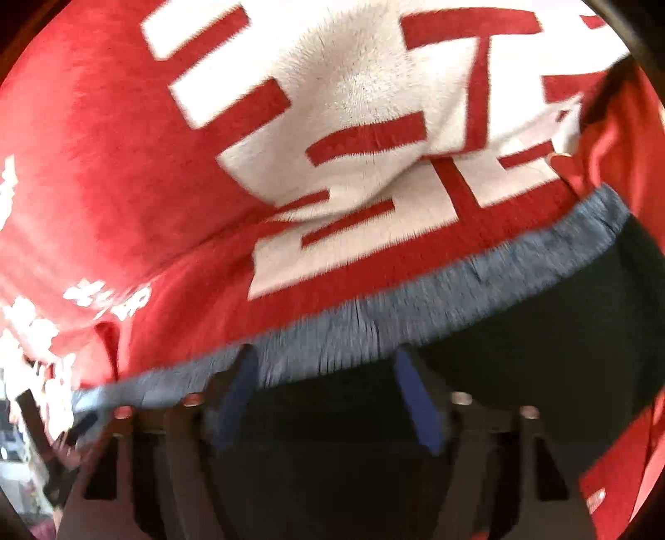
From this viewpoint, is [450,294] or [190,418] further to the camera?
[450,294]

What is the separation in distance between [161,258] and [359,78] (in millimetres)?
217

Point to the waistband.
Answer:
(416, 308)

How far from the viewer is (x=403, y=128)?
130mm

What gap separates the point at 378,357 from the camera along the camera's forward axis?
137 mm

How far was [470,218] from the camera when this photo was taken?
15.9 cm

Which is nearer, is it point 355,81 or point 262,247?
point 355,81

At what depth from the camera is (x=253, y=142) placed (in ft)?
0.411

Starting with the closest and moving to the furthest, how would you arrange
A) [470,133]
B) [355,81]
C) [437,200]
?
[355,81], [470,133], [437,200]

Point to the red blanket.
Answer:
(104, 187)

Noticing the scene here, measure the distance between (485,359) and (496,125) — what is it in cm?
15.4

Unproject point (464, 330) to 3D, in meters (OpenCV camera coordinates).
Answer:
(0.075, 0.026, 0.125)

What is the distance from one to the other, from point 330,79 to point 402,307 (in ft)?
0.424

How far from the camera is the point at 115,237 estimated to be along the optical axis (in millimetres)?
159

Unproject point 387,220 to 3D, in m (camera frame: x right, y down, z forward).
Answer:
(0.044, -0.045, 0.181)

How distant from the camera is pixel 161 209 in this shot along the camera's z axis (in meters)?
0.150

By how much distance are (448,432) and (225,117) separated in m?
0.167

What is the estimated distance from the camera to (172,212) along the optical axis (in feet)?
0.511

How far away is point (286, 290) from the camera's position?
0.624 feet
